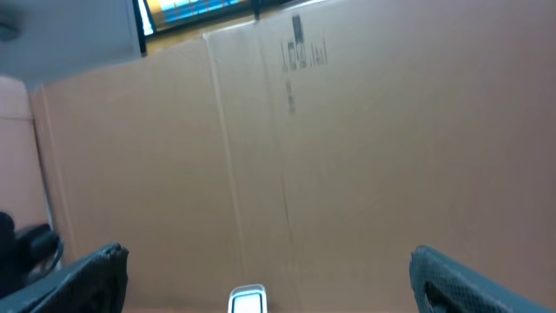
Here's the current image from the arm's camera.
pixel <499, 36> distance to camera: 0.569 metres
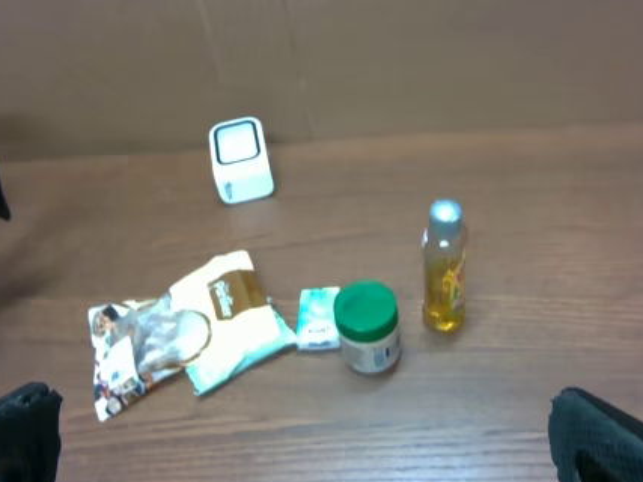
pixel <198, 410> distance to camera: 0.542 metres
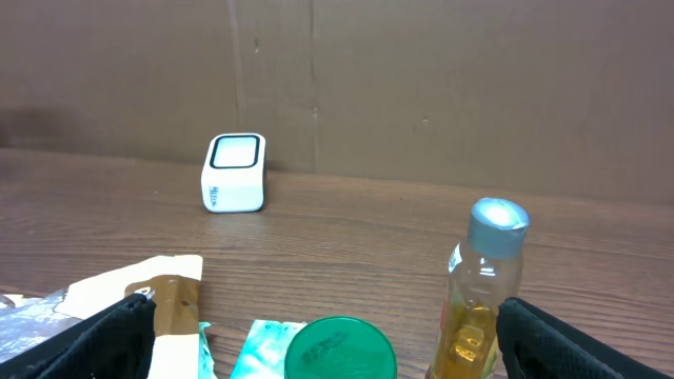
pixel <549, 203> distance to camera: 0.546 metres
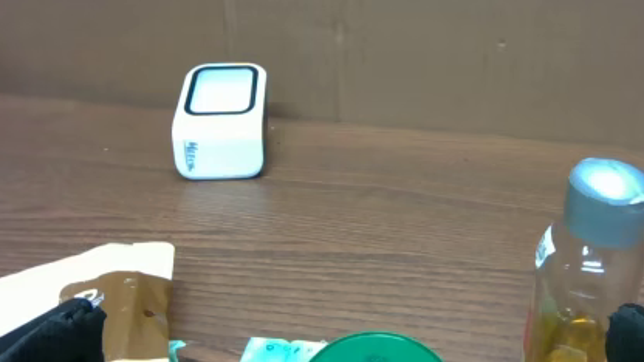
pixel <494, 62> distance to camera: 0.560 metres
